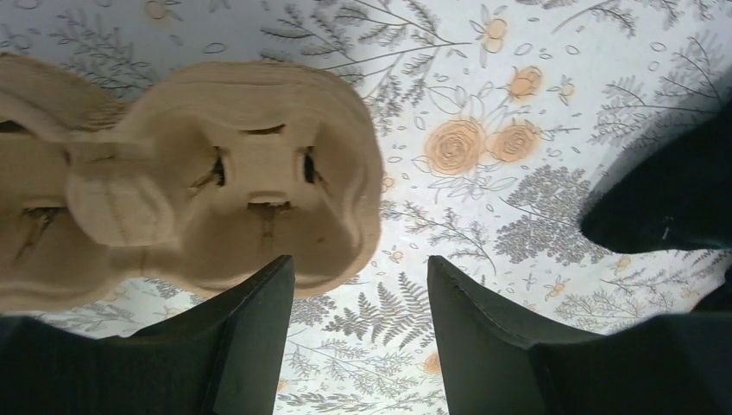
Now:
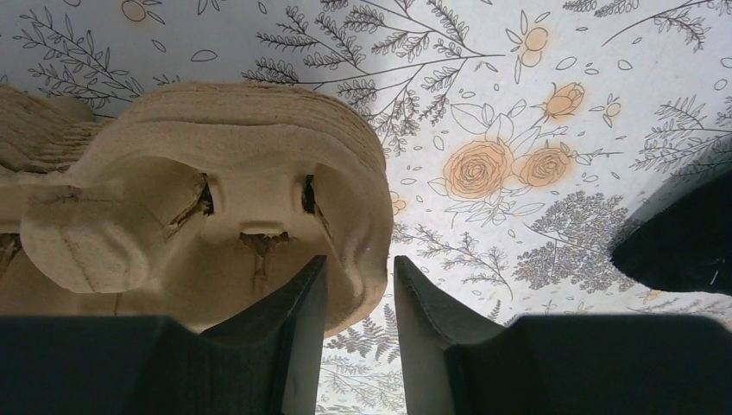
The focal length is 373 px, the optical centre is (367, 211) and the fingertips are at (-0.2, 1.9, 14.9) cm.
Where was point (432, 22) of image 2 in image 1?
[408, 15]
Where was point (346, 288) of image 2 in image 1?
[345, 239]
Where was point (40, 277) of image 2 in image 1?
[73, 240]
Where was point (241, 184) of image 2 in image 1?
[250, 155]
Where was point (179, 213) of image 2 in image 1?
[197, 178]
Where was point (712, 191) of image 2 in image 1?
[657, 159]
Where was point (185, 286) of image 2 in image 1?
[200, 247]
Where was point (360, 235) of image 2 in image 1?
[356, 184]
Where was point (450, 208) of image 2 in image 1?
[433, 185]
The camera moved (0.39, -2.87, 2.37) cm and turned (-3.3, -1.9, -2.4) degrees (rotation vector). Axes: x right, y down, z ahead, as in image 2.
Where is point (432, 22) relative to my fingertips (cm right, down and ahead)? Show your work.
Match in image 1: (408, 15)
Lens distortion: small
With the camera's turn undone = (408, 15) rotated by (3.3, 1.9, 2.4) degrees = (431, -12)
Parallax in y = -12 − 22 = -34 px
Pixels from centre = -12 − 211 = -223 px
Depth = (focal length × move down − pixels from centre × move ahead) ÷ parallax = (373 × (-2.87) − (-223) × 2.37) ÷ (-34) = (-1070.51 − (-528.51)) ÷ (-34) = -542 ÷ (-34) = 15.9 cm
Right of the camera = (x − centre x) × depth ÷ focal length = (432 − 367) × 15.9 ÷ 373 = 2.8 cm
Down from the camera = (y − centre y) × depth ÷ focal length = (22 − 211) × 15.9 ÷ 373 = -8.1 cm
From the fingertips = (right, down, depth) − fingertips = (2.8, -8.1, 15.9) − (-0.2, 1.9, 14.9) = (3.0, -10.0, 1.0) cm
Between the fingers? no
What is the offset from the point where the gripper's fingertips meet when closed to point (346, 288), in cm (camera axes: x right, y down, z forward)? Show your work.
Match in image 1: (345, 239)
Lens distortion: small
With the camera's turn undone = (345, 239) rotated by (3.3, 1.9, 2.4) degrees = (357, 217)
Parallax in y = 217 − 288 = -71 px
Pixels from centre = 217 − 211 = 6 px
Depth = (focal length × move down − pixels from centre × move ahead) ÷ parallax = (373 × (-2.87) − 6 × 2.37) ÷ (-71) = (-1070.51 − 14.22) ÷ (-71) = -1084.73 ÷ (-71) = 15.3 cm
Right of the camera = (x − centre x) × depth ÷ focal length = (346 − 367) × 15.3 ÷ 373 = -0.9 cm
Down from the camera = (y − centre y) × depth ÷ focal length = (288 − 211) × 15.3 ÷ 373 = 3.2 cm
From the fingertips = (right, down, depth) − fingertips = (-0.9, 3.2, 15.3) − (-0.2, 1.9, 14.9) = (-0.7, 1.3, 0.4) cm
Between the fingers? maybe
